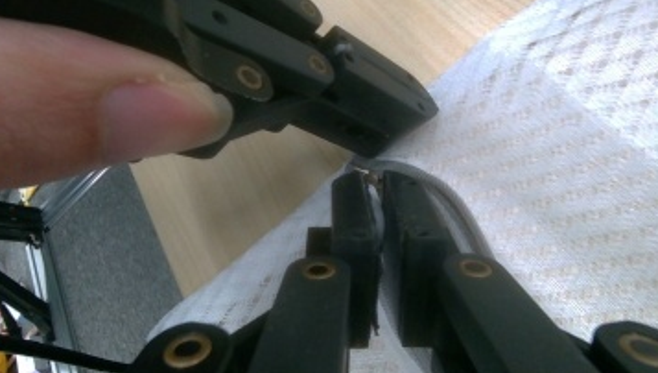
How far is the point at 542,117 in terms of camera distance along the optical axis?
0.114m

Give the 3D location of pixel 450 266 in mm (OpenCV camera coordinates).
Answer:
(21, 14, 69)

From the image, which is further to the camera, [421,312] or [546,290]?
[546,290]

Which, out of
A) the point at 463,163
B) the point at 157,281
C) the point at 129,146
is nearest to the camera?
the point at 129,146

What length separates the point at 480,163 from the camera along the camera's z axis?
0.390 ft

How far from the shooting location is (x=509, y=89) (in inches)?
4.71

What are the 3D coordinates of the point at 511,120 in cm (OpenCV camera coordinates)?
(5.5, -2.0, 11.8)

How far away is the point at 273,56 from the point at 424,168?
65mm

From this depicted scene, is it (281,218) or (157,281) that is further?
(157,281)

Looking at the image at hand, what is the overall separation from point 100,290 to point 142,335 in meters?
0.191

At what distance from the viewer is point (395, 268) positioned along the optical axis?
0.263 feet

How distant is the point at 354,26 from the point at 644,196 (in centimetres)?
10.9

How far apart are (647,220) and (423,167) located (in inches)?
2.33

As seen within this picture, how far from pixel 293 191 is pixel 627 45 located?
0.110 meters

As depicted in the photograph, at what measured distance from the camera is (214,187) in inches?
6.32

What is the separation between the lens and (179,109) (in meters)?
0.061

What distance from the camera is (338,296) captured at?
6.3 cm

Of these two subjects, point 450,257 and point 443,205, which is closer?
point 450,257

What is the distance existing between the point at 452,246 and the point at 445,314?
0.040 ft

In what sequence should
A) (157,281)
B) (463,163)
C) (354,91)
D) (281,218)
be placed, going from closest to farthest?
(354,91), (463,163), (281,218), (157,281)

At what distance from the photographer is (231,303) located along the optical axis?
132mm

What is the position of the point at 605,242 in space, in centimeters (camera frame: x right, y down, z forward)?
(7.2, 1.5, 10.2)

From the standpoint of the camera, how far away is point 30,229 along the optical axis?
113.6 cm
